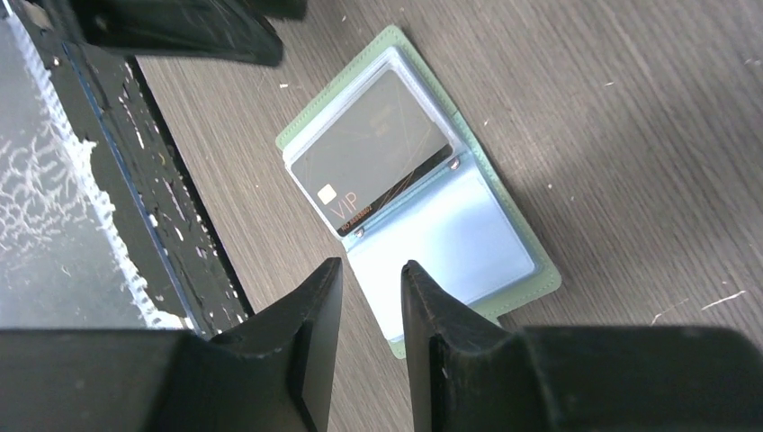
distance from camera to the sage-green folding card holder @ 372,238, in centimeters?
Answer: 22.4 cm
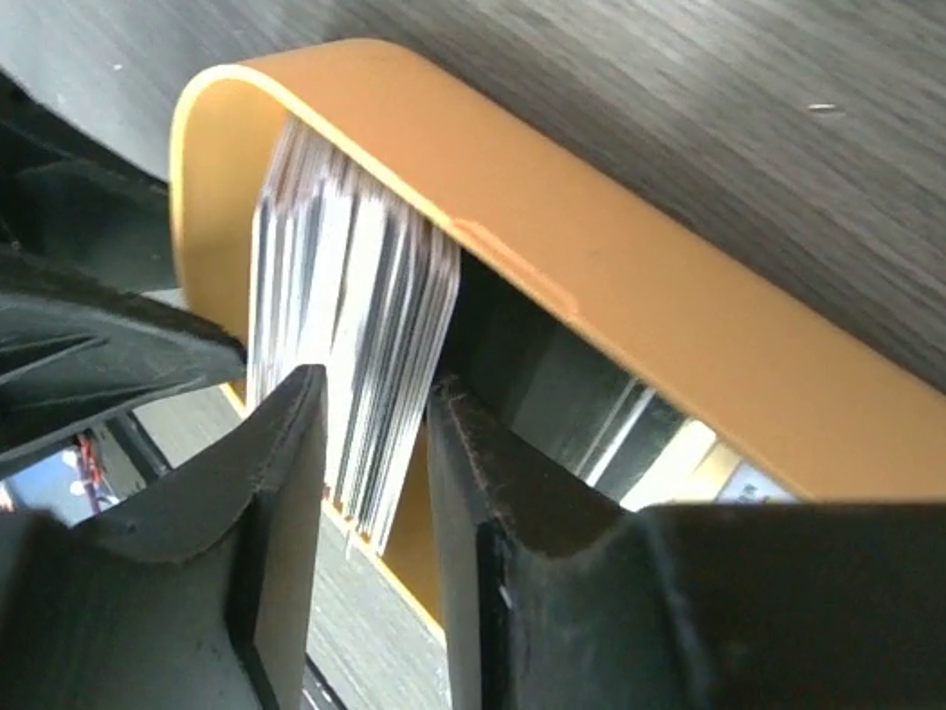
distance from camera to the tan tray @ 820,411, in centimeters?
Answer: 10.5 cm
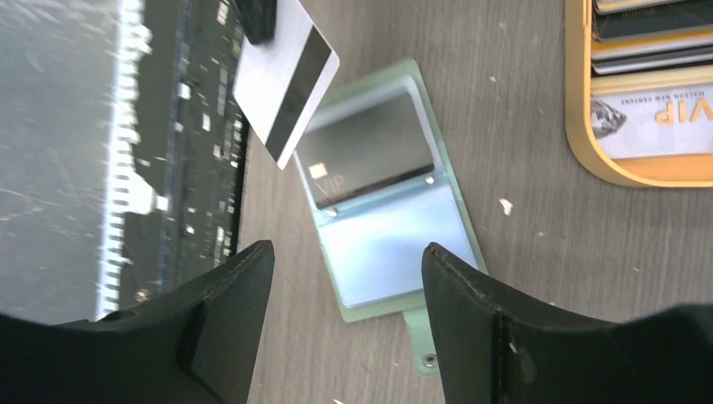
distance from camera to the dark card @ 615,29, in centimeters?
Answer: 19.1 cm
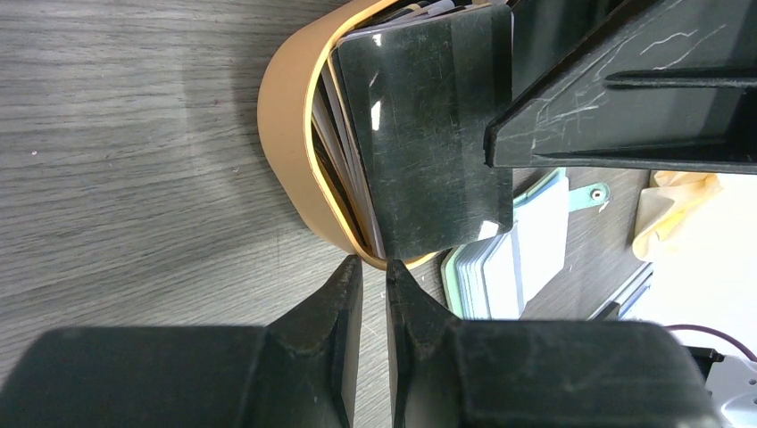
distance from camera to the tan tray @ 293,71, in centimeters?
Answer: 12.3 cm
